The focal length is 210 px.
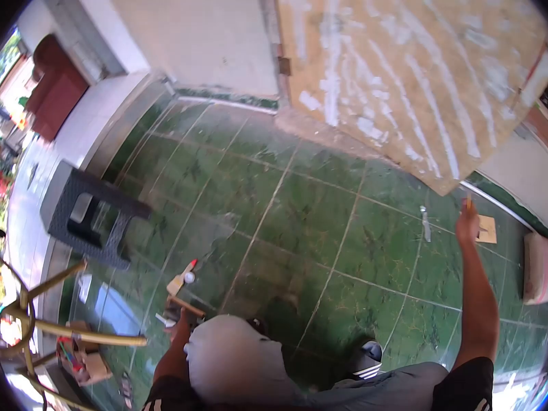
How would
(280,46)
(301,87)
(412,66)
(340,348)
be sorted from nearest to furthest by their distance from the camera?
1. (412,66)
2. (340,348)
3. (280,46)
4. (301,87)

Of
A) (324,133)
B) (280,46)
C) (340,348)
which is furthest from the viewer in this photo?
(324,133)

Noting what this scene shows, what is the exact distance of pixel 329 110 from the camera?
785 mm

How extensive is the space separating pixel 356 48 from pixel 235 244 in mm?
783

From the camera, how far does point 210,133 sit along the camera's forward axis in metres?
1.003

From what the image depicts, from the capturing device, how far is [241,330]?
30.4 centimetres

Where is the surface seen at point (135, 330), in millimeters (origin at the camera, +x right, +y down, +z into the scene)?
(-630, 555, 672)

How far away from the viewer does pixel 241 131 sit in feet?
3.193

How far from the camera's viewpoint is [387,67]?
0.445m

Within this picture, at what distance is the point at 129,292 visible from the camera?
2.522ft

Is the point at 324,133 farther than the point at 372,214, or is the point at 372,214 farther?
the point at 324,133

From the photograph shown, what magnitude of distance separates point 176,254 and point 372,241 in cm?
76.6

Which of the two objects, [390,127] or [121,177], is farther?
[121,177]

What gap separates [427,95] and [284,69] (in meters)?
0.560

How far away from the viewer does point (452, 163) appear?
1.714ft

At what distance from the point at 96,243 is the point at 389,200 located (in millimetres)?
1537

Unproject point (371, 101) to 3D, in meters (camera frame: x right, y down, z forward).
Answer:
(0.329, -0.355, 0.600)

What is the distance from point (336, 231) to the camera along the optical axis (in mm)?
733

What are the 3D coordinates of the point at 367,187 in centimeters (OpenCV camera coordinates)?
(37.0, -7.0, 77.4)

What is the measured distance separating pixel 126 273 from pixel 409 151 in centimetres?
132.3

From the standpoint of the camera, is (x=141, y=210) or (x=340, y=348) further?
(x=141, y=210)

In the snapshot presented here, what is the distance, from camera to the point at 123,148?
38.02 inches

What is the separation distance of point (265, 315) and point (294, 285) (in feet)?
0.480
